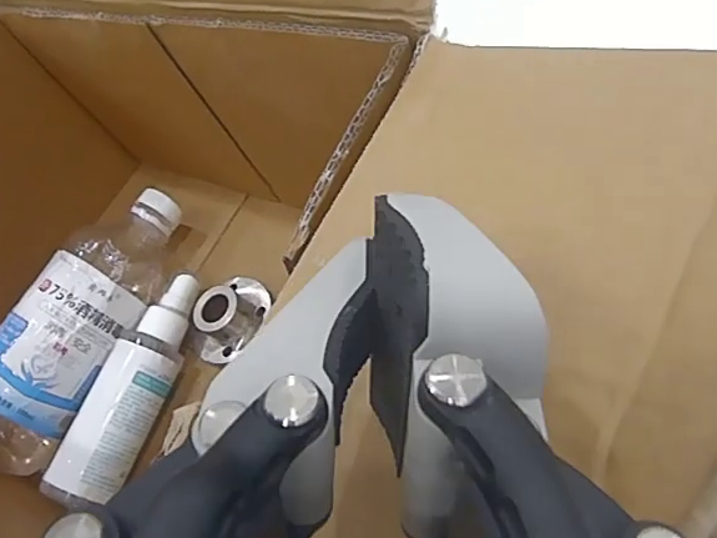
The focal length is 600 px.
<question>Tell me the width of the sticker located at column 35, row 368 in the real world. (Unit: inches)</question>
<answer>2.3 in</answer>
